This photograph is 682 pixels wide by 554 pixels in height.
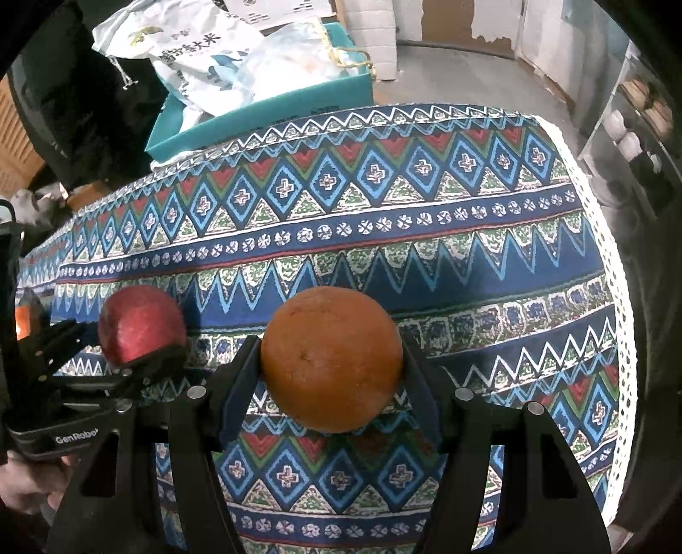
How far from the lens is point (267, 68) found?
0.285 meters

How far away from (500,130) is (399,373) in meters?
0.207

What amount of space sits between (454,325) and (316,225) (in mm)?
115

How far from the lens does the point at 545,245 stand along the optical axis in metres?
0.138

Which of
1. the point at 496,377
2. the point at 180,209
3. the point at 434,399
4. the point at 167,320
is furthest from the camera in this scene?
the point at 180,209

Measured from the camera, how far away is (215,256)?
19.4cm

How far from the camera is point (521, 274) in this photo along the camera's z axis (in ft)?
0.461

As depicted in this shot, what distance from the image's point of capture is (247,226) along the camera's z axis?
19.5cm

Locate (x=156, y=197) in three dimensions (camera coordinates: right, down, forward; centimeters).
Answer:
(-17.2, -7.8, 21.2)

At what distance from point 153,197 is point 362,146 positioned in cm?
20.6

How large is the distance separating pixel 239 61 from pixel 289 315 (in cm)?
43.9

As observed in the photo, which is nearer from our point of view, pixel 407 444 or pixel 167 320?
pixel 407 444

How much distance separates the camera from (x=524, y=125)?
0.153 metres

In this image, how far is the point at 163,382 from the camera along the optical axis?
0.166m

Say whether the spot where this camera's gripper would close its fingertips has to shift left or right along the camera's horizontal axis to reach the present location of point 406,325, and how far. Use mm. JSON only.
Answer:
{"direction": "right", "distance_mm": 45}

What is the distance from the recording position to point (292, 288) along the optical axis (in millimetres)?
175

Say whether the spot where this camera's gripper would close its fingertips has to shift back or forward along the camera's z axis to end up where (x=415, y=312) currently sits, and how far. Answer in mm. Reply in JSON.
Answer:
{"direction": "forward", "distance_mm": 25}

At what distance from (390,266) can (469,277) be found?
0.054 metres

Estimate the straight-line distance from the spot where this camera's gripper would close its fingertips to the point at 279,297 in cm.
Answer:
6.2

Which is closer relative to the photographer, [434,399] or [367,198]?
[434,399]

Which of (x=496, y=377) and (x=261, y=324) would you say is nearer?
(x=496, y=377)

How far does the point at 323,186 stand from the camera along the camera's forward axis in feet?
0.621

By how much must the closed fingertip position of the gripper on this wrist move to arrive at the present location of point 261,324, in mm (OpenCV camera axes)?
(-47, -4, 42)

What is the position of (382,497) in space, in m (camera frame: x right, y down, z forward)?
(0.032, 0.133, 0.114)

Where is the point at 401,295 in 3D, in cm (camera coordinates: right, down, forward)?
(4.5, 1.3, 16.0)

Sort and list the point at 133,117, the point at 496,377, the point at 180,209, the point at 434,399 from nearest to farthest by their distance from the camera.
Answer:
1. the point at 434,399
2. the point at 496,377
3. the point at 180,209
4. the point at 133,117

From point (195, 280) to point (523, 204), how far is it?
0.259 metres
